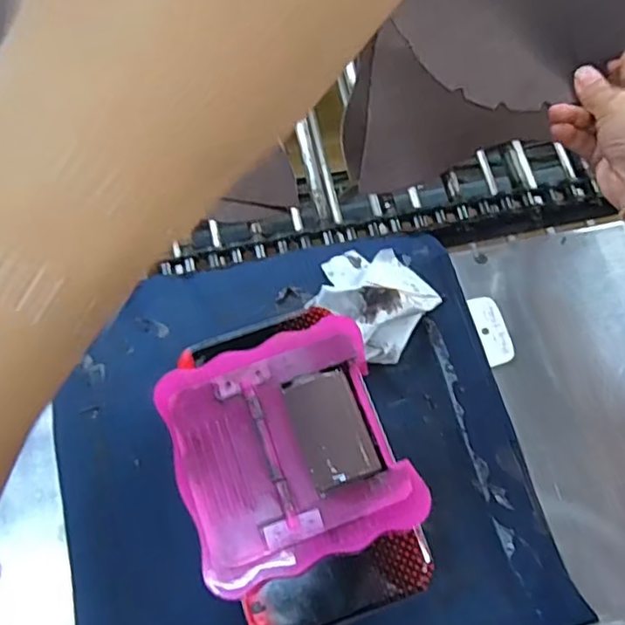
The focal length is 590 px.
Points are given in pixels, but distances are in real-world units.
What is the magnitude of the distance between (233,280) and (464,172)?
0.725 ft

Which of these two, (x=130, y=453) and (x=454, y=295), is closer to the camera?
(x=130, y=453)

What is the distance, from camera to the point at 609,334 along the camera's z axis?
0.432m

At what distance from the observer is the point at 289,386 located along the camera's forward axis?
0.949ft

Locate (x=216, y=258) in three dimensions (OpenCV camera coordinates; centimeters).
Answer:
(-7.8, -4.4, 48.2)

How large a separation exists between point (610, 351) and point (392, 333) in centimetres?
16.0

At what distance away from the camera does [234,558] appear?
26.2 cm

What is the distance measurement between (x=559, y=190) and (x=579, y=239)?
5.9 centimetres

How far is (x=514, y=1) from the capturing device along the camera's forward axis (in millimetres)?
444

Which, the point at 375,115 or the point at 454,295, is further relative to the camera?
the point at 375,115

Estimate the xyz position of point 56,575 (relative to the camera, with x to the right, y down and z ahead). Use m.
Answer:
(-0.167, 0.172, 0.385)

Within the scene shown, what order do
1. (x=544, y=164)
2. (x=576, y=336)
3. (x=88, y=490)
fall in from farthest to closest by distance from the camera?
(x=544, y=164) → (x=576, y=336) → (x=88, y=490)

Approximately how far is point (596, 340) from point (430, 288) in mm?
125

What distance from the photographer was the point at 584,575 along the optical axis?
0.382 meters

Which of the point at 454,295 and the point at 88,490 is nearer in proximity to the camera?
the point at 88,490

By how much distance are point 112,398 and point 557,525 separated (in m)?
0.311

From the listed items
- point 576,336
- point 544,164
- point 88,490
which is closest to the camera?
point 88,490

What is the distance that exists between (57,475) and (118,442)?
4.5 centimetres

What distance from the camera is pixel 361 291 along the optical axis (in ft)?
1.296

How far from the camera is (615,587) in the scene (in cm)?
37.9

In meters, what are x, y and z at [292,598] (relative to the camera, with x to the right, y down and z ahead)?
(-0.010, 0.139, 0.288)

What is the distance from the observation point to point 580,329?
17.14 inches

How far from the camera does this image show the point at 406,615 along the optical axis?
0.367 meters
